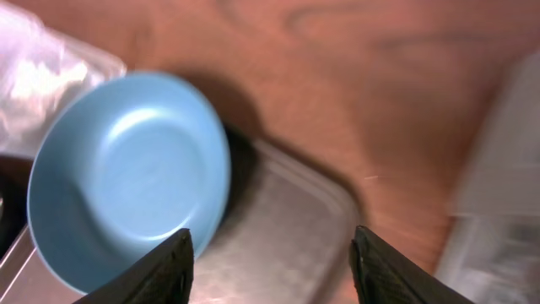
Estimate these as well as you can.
i need the depth for the surface at 241,47
Round it.
Answer:
31 centimeters
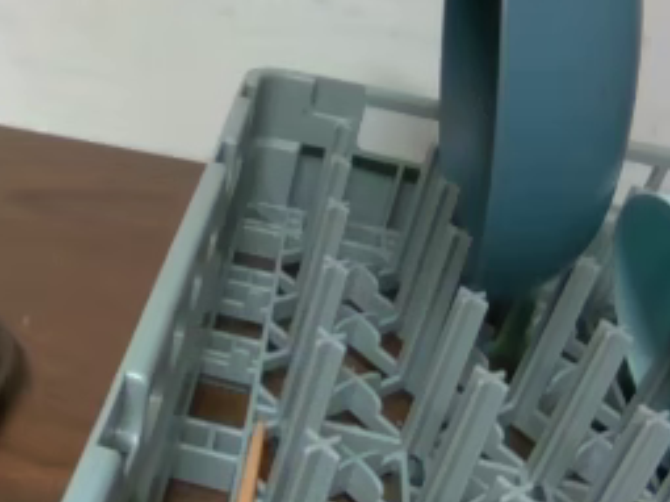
i need the depth for the surface at 45,319
Round it.
Answer:
41 centimeters
